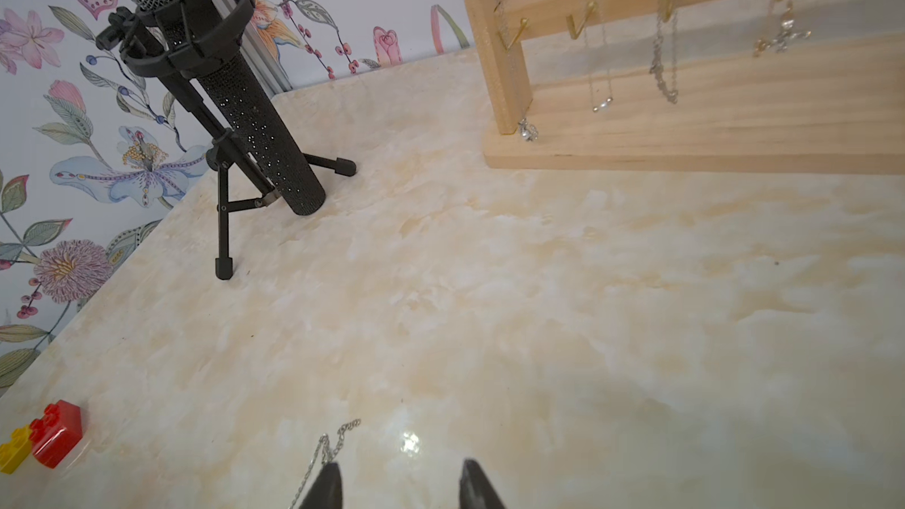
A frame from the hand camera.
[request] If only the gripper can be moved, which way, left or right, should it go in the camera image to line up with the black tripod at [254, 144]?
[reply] left
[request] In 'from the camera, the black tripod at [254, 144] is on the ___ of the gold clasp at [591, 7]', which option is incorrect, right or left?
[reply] right
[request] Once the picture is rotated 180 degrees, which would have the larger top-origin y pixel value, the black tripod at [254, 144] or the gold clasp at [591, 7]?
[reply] the gold clasp
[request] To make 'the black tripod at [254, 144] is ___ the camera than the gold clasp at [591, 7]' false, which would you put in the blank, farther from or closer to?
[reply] closer to
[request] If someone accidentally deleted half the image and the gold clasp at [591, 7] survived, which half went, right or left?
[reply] left
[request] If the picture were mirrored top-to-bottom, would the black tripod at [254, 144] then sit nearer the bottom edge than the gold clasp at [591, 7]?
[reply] no
